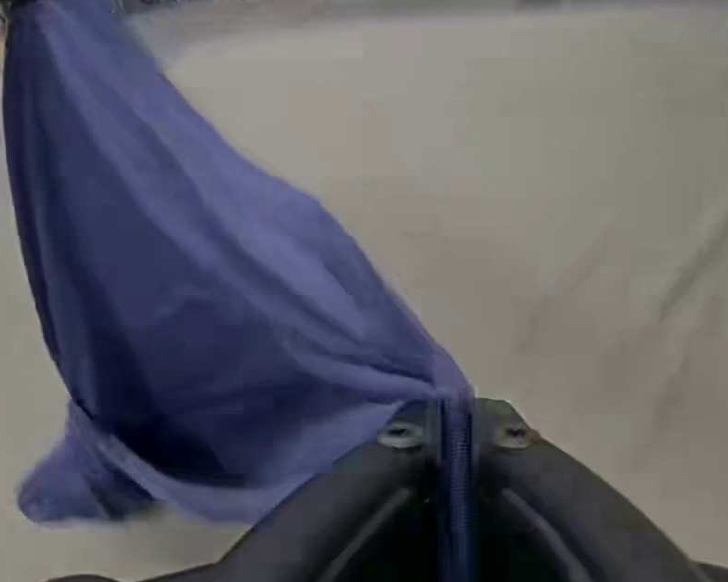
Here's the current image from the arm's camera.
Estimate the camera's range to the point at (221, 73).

approx. 144.1 cm

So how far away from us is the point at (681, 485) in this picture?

approx. 36.0 cm

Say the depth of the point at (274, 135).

approx. 100.8 cm

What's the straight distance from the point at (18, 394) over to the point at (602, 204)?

approx. 84.0 cm

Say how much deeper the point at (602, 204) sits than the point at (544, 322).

approx. 9.2 cm

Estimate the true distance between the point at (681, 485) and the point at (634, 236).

approx. 30.7 cm

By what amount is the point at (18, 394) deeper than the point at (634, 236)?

approx. 10.4 cm

